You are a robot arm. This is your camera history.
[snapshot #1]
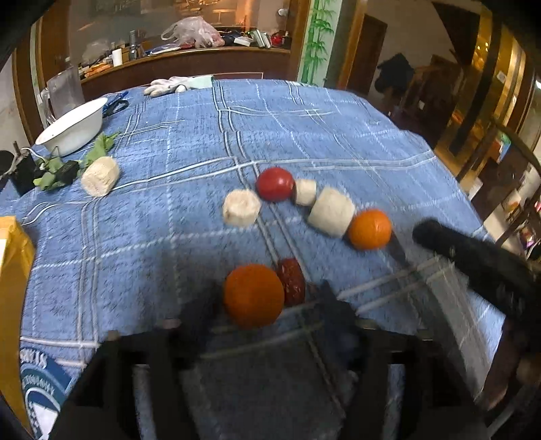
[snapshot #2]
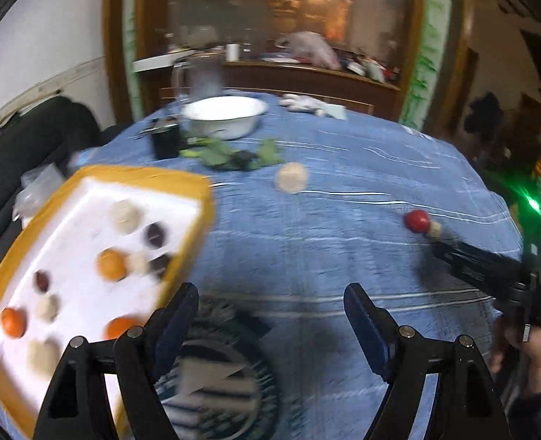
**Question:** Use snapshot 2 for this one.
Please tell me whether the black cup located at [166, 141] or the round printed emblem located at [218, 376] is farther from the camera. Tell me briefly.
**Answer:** Farther: the black cup

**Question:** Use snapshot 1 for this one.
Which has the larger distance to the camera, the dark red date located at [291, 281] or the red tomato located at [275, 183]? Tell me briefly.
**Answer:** The red tomato.

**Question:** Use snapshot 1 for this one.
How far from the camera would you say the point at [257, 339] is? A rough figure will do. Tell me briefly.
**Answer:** 0.10 m or so.

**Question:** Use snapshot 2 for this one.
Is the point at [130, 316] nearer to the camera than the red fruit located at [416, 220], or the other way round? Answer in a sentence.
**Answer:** That's the point at [130, 316].

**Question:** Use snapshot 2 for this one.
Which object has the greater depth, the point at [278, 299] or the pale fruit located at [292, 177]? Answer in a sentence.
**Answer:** It would be the pale fruit located at [292, 177].

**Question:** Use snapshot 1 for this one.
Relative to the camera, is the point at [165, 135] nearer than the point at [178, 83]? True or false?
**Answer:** True

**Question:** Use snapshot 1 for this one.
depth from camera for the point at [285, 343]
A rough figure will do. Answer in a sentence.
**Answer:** Its depth is about 0.10 m.

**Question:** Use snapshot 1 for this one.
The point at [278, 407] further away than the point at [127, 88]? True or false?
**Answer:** False

